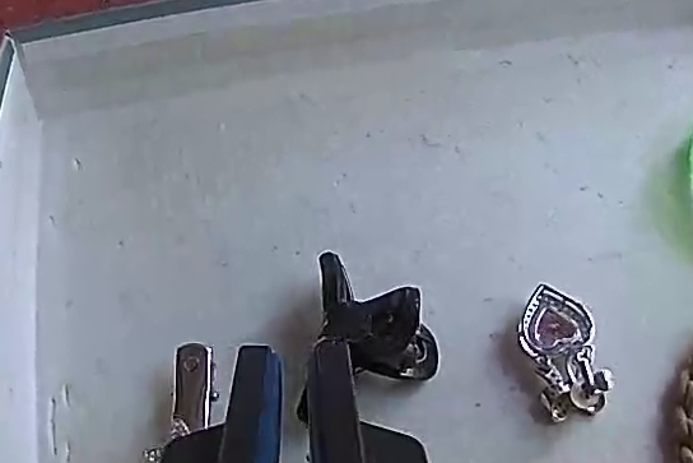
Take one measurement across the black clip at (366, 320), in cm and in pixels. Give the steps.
Actual span ≈ 2.9 cm
Edge pixels: (322, 302), (438, 351)
Span in pixels = √((438 - 322)² + (351 - 302)²) = 126 px
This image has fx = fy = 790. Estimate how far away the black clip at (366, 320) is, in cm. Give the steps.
Depth = focal length · actual span / span in pixels = 790 · 2.9 / 126 = 18.2 cm
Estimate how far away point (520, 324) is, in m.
0.176
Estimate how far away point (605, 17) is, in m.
0.253
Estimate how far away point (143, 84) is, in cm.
23.5
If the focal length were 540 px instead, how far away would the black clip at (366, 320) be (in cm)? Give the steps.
Depth = focal length · actual span / span in pixels = 540 · 2.9 / 126 = 12.4 cm
